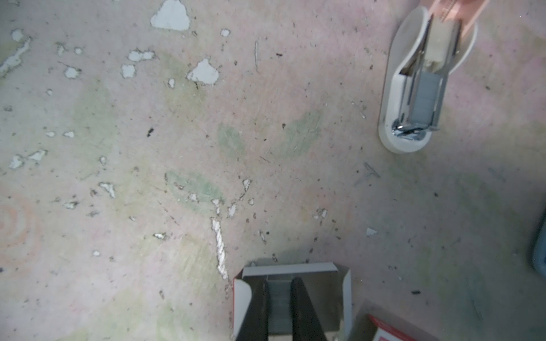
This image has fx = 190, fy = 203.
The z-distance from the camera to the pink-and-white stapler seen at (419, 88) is 9.8 cm.
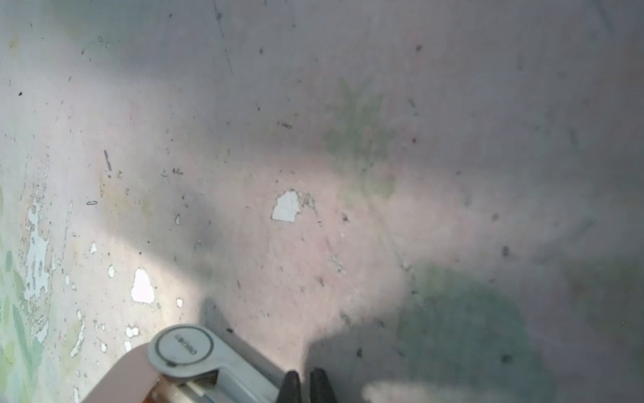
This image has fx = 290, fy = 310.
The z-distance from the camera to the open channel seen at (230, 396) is 9.4 cm.
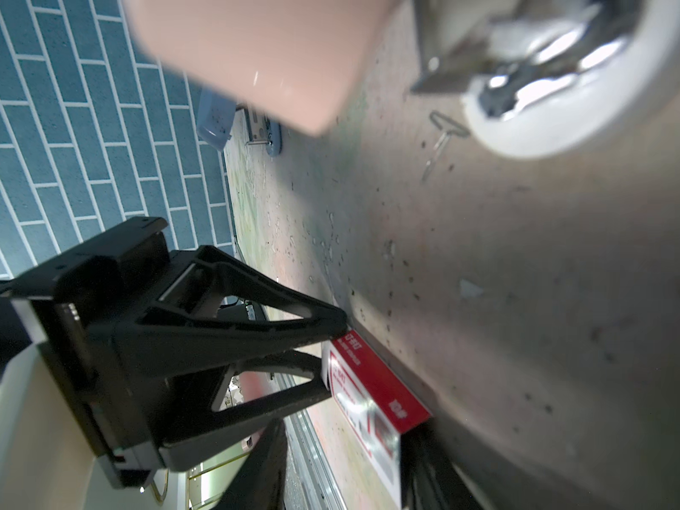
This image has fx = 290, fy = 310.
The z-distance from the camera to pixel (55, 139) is 53.0 cm.
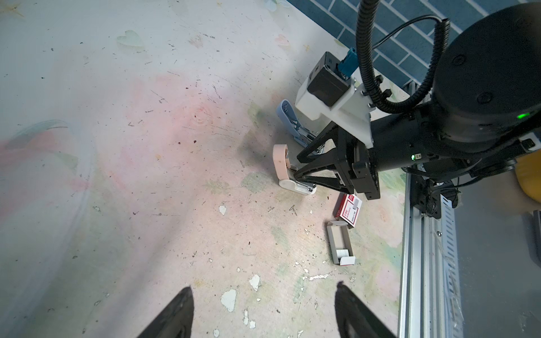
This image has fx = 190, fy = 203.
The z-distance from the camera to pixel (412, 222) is 36.7 cm.
